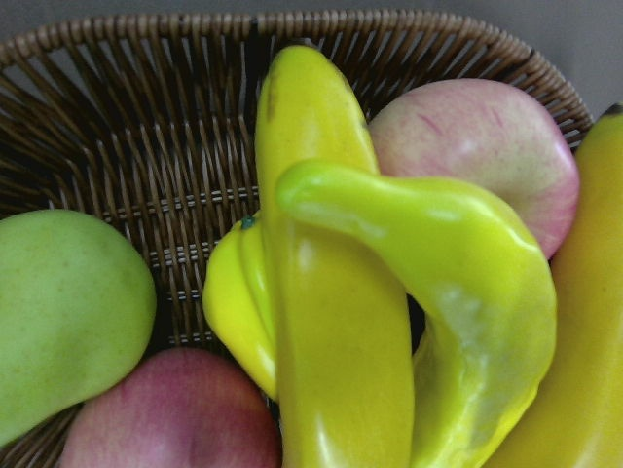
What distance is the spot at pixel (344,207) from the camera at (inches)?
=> ~4.0 in
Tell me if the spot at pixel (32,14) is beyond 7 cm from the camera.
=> yes
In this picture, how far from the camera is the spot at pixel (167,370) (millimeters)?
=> ~167 mm
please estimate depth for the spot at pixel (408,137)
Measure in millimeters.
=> ~143 mm
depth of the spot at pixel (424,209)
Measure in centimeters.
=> ~10.5 cm
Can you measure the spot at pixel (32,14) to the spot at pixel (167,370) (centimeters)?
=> ~14.3 cm
